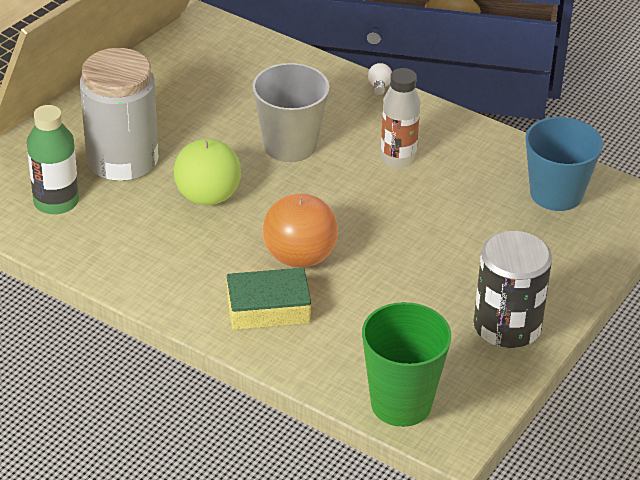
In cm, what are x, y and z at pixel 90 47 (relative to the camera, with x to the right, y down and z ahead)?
(-27.8, -23.4, 218.6)

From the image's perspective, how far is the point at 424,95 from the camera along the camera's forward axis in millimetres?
2254

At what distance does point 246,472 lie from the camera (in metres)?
2.611

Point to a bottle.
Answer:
(52,162)

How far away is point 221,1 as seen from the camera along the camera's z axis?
3131 mm

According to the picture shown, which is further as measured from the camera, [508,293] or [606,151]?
[606,151]

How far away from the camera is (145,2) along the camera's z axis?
221.6 centimetres

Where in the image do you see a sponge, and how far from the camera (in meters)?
[268, 298], 1.930 meters

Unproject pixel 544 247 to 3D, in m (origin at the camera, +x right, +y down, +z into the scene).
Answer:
(0.235, 0.008, 1.886)

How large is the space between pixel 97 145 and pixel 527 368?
0.565 m

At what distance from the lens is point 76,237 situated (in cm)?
204.5

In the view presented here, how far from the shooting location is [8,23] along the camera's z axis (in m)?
2.328

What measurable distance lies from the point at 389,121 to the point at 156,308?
1.200 ft

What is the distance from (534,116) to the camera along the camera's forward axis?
10.520ft

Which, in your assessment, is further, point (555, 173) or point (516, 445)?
point (516, 445)

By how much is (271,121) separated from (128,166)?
0.175m

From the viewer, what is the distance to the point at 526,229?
6.796ft

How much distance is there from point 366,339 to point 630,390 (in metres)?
1.040

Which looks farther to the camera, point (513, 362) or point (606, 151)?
point (606, 151)
